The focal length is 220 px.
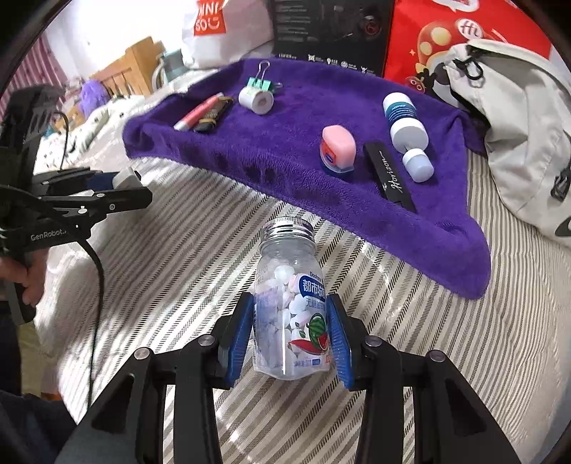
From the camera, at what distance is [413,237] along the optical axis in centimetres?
11.3

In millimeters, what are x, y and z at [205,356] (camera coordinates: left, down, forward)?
(31, 41, 68)

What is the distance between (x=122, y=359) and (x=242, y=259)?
129 mm

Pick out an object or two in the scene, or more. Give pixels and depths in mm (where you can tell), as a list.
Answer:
- clear candy bottle (291,307)
- purple towel (296,150): 186 mm

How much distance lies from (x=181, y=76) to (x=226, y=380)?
58.1cm

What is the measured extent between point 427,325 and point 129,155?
1.185 feet

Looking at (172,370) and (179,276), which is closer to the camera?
(172,370)

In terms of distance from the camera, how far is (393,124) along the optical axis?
0.17 metres

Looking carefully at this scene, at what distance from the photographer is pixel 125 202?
0.439 feet

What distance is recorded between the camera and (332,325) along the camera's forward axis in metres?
0.10

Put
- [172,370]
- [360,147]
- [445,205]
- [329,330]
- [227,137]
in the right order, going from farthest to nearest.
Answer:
[227,137] → [360,147] → [445,205] → [329,330] → [172,370]

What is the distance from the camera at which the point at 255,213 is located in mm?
163

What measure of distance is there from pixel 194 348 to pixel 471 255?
0.15 meters

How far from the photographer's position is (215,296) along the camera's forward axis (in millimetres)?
136

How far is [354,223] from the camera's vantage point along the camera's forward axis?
0.14m

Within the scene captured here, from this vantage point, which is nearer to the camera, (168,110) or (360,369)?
(360,369)

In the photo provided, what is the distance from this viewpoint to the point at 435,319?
4.62 inches

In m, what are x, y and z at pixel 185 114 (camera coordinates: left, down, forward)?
(0.137, -0.168, 0.227)
